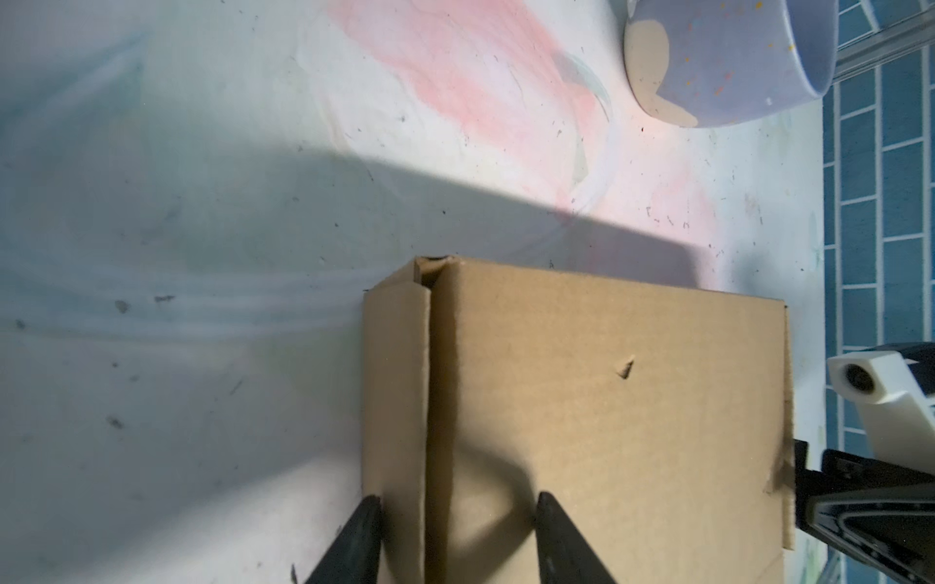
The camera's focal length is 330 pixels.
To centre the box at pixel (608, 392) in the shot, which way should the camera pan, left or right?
right
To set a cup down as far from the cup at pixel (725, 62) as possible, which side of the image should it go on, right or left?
left
